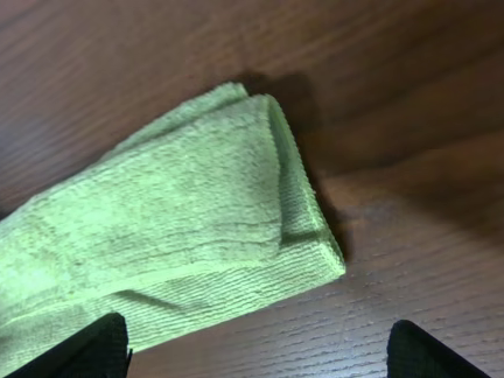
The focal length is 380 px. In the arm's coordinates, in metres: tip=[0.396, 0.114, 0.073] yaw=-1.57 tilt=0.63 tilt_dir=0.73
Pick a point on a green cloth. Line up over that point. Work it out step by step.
Green cloth: pixel (179, 238)
Going straight down, the gripper lands at: (338, 291)
Gap right in the picture ≈ -0.069 m
Gap up in the picture ≈ 0.023 m
Picture right, in the arm's axes = (cos(yaw), sin(yaw)) = (cos(-1.57), sin(-1.57)) = (0.001, -1.000)
Picture up, in the arm's axes = (-sin(yaw), cos(yaw)) = (1.000, 0.001)
Move = gap right × picture right + gap up × picture up = -0.069 × (0.001, -1.000) + 0.023 × (1.000, 0.001) = (0.023, 0.069) m
Goal = tip + move = (0.396, 0.114) + (0.023, 0.069) = (0.419, 0.183) m
Distance to move = √(0.023² + 0.069²) = 0.073 m
Lined up before the move (within 0.02 m)? 0.073 ≥ 0.02, so no
